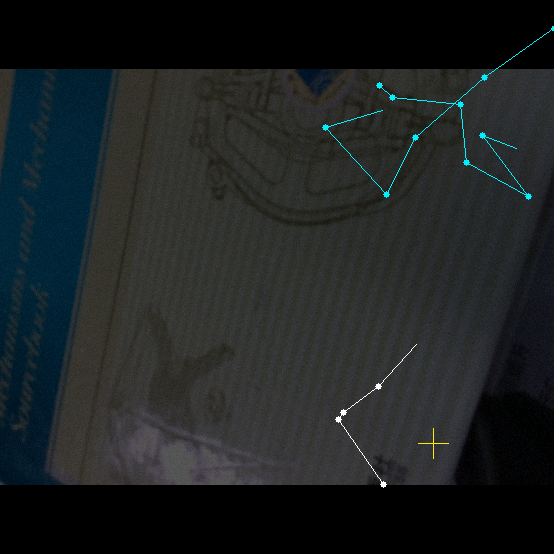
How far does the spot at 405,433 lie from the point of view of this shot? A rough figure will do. approximately 4 in
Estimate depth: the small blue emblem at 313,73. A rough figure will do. approximately 5 in
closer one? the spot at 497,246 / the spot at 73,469 the spot at 497,246
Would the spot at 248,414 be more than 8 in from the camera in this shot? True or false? false
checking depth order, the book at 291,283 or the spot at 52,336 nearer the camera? the book at 291,283
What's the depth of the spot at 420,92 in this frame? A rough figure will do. approximately 4 in
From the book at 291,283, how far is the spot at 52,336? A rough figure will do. approximately 3 in
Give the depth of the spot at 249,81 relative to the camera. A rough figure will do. approximately 5 in
